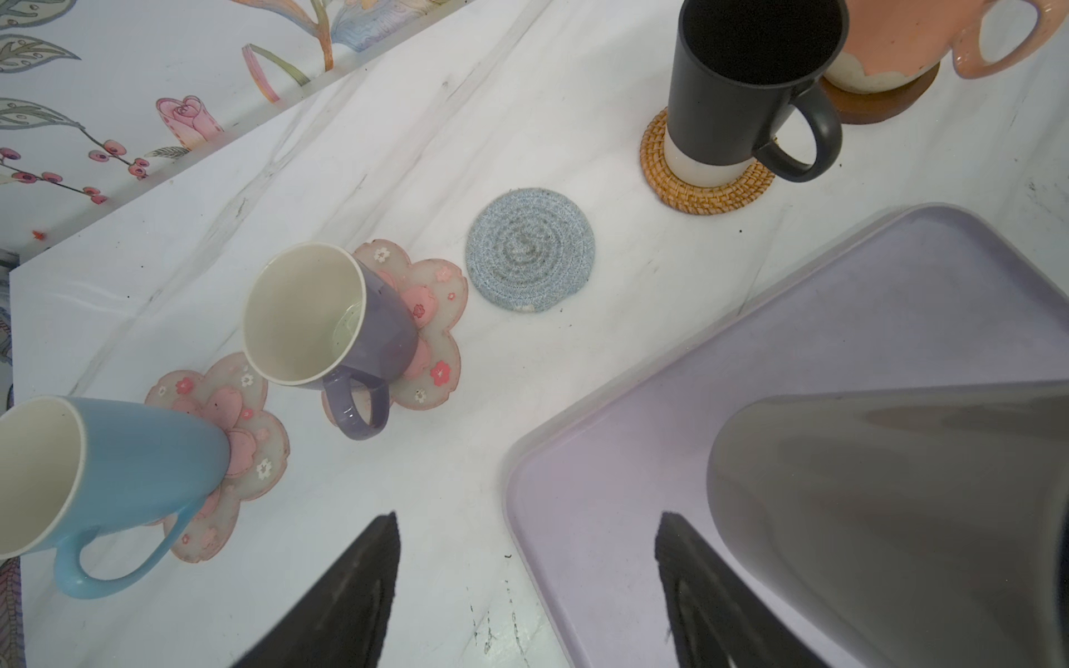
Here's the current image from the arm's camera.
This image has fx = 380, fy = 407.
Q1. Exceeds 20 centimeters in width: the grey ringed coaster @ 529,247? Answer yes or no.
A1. no

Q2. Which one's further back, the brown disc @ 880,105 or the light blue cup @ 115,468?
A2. the brown disc

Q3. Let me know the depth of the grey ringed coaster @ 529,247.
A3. around 12.3 inches

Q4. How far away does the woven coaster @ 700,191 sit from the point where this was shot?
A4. around 11.9 inches

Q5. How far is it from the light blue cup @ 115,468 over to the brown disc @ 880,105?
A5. around 22.8 inches

